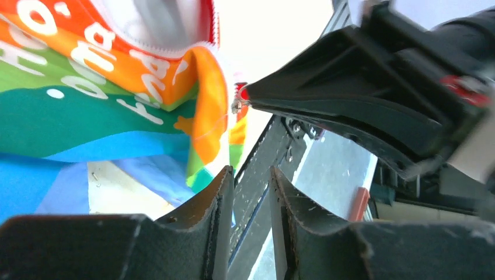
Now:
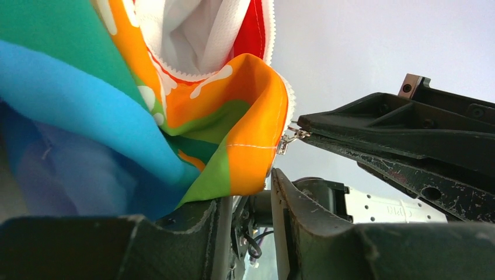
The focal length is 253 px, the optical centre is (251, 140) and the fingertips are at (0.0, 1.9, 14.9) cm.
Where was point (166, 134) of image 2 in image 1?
[165, 111]
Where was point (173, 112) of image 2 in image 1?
[168, 90]
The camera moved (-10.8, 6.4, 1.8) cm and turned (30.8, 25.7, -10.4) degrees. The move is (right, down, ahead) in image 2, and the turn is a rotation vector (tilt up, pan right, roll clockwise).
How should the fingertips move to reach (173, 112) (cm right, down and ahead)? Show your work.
Same point in image 1: (168, 90)
Lens distortion: small
Corrected for the turn = (168, 90) rotated by (-30.8, -25.7, 10.4) degrees = (2, 205)
Disparity in x = 2 - 173 = -171 px
Pixels from centre = 2 - 251 = -249 px
Depth = (focal length * move right - pixels from centre * move ahead) / disparity = (253 * (-10.8) - (-249) * 1.8) / (-171) = (-2732.4 - (-448.2)) / (-171) = -2284.2 / (-171) = 13.4 cm
Right of the camera = (x - centre x) * depth / focal length = (173 - 251) * 13.4 / 253 = -4.1 cm
Down from the camera = (y - centre y) * depth / focal length = (112 - 140) * 13.4 / 253 = -1.5 cm
Offset = (right, down, depth) - fingertips = (-4.1, -1.5, 13.4) - (0.0, 1.9, 14.9) = (-4.1, -3.4, -1.5) cm
Between the fingers? no
